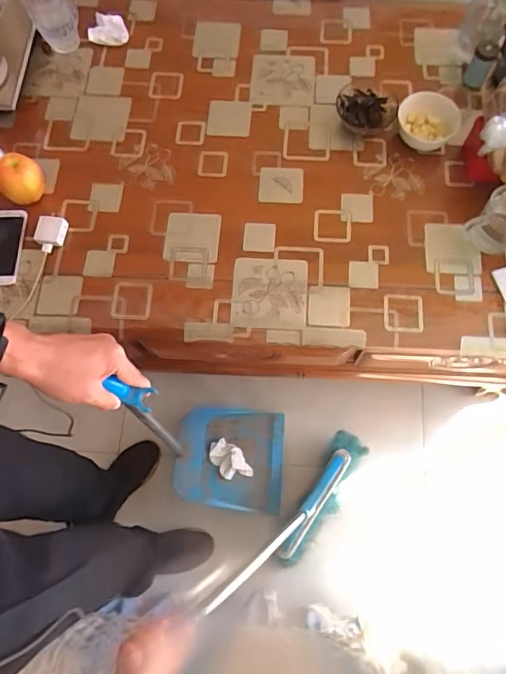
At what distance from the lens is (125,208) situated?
2.924 feet

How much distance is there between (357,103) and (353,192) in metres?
0.173

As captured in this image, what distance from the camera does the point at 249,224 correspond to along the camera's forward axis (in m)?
0.861

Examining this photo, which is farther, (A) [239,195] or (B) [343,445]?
(B) [343,445]

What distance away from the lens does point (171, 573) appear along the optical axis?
43.71 inches

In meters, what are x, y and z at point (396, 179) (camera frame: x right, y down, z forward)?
(0.270, -0.298, 0.861)

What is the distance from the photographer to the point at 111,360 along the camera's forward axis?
1.521 feet

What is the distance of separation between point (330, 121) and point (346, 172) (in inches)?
4.12

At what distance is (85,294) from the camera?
33.43 inches

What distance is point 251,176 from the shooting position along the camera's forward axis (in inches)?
34.73

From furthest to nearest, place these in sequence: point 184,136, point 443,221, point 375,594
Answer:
point 375,594
point 184,136
point 443,221

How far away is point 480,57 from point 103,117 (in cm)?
74.1

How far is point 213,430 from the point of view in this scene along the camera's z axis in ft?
3.826

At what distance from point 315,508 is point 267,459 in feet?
0.637

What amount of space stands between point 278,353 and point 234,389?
1.181 ft

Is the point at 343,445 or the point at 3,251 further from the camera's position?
the point at 343,445

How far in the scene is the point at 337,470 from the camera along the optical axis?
3.514 feet

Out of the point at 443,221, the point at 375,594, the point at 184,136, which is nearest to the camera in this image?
the point at 443,221

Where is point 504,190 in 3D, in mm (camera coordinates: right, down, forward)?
(420, -245, 754)

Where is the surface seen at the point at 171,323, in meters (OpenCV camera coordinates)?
(-0.141, -0.025, 0.824)

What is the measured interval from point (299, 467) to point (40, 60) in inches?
43.86

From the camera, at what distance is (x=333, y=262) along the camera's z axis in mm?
830

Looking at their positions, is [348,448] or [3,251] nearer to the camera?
[3,251]
